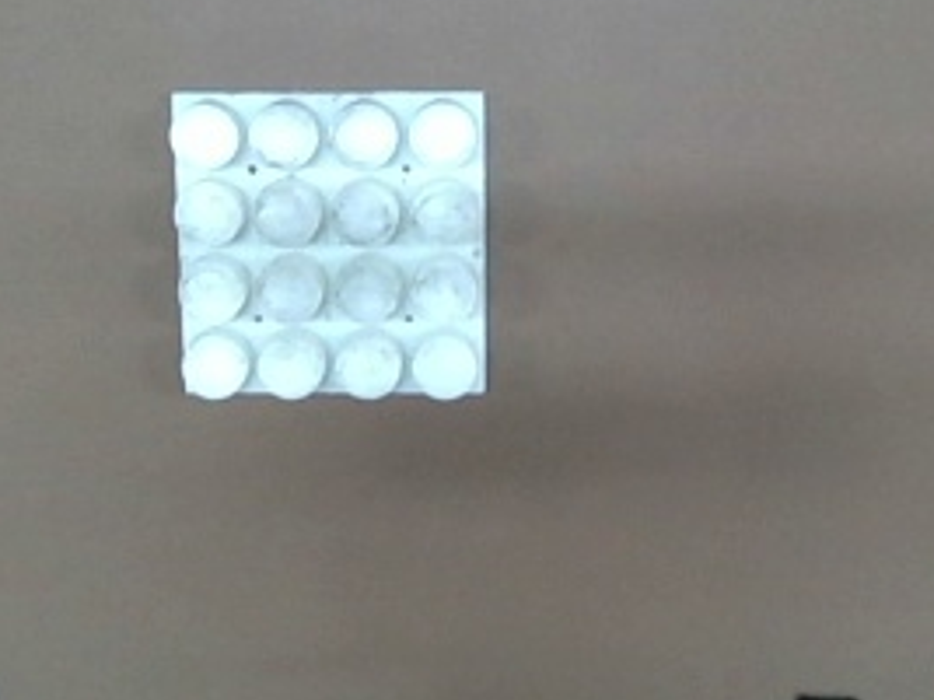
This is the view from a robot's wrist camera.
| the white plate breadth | 126 mm |
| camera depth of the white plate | 556 mm |
